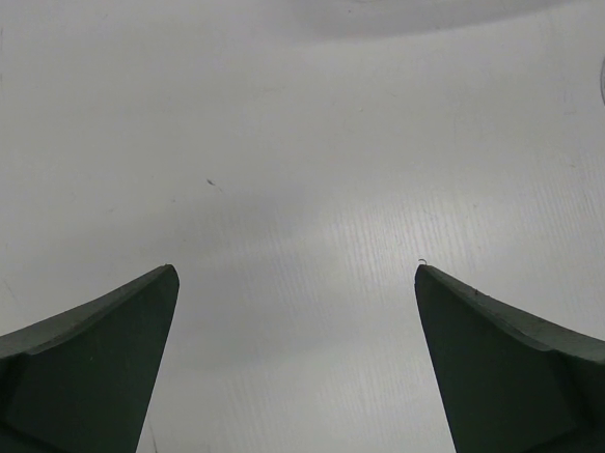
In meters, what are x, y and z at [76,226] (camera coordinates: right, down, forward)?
(-0.183, 0.000, 0.326)

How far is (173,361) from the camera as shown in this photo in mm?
320

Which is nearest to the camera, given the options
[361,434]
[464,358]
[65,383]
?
[65,383]

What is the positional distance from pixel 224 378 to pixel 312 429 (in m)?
0.080

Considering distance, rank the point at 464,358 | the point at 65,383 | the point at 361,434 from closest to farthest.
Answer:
the point at 65,383, the point at 464,358, the point at 361,434

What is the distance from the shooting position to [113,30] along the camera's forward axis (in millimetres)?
334

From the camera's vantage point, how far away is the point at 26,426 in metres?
0.069

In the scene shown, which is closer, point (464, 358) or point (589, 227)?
point (464, 358)

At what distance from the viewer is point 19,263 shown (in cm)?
32.5

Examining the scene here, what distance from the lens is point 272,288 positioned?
1.058 feet

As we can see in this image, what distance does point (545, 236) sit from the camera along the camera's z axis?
0.325m

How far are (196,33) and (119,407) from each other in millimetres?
311

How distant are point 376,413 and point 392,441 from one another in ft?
0.084

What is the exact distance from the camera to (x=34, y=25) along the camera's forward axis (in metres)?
0.335

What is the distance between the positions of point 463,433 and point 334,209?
229 millimetres

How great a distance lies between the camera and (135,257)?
1.064ft

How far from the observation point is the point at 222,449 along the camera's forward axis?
0.317 metres

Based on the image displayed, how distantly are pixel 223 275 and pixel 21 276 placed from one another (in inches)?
6.51

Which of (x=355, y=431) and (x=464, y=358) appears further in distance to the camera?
(x=355, y=431)

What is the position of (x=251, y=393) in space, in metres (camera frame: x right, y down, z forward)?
(-0.040, 0.132, 0.319)

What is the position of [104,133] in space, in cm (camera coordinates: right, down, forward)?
(-16.2, -7.6, 33.0)

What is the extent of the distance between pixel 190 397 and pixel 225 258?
113mm

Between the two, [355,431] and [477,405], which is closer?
[477,405]
